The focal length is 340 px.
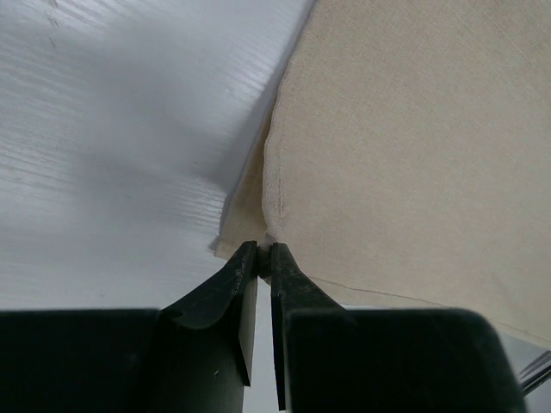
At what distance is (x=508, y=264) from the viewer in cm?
31.3

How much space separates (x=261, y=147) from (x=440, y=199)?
0.14 metres

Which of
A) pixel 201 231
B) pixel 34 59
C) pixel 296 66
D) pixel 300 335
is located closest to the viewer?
pixel 300 335

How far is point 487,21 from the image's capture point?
0.647 ft

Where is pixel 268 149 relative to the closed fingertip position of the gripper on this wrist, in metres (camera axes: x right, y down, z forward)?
(0.001, -0.050, 0.034)

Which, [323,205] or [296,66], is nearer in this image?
[296,66]

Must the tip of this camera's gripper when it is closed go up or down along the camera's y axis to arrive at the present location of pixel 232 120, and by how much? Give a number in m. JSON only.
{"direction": "up", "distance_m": 0.064}

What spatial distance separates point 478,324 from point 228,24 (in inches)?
6.42

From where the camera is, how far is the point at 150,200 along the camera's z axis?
17.6cm

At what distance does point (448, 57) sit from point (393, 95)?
0.136 ft

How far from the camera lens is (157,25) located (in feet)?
0.48

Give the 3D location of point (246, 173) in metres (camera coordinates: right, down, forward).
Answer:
(-0.017, -0.021, 0.189)

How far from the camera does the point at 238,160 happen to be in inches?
7.31

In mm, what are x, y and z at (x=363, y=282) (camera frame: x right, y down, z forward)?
(64, 53, 250)

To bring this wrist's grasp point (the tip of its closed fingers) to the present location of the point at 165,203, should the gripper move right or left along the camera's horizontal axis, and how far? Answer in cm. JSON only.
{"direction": "left", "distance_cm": 5.4}

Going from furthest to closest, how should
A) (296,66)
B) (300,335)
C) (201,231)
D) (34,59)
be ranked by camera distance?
(201,231) → (296,66) → (34,59) → (300,335)

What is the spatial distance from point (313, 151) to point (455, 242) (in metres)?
0.16

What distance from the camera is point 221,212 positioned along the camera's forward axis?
0.638 feet

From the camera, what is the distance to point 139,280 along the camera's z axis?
0.628 ft

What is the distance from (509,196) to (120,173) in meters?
0.29

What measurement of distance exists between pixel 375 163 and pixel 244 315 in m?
0.15

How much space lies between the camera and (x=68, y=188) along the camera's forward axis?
0.521 ft

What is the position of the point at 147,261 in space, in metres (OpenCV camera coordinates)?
(-0.073, 0.029, 0.189)

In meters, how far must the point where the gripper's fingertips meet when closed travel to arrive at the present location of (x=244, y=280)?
0.05

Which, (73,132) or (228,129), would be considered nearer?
(73,132)

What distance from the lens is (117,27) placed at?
0.14 m

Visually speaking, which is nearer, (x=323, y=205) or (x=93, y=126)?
(x=93, y=126)
